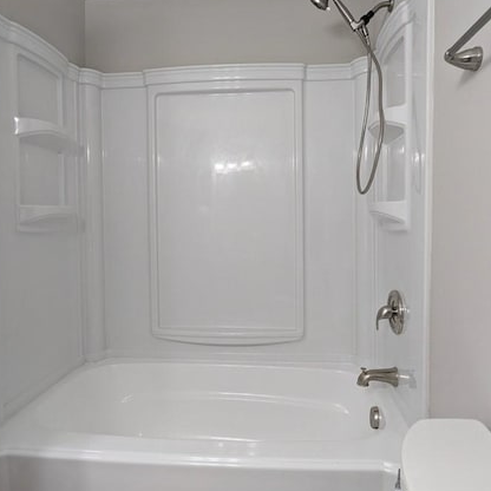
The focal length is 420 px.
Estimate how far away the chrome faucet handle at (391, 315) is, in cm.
152.2
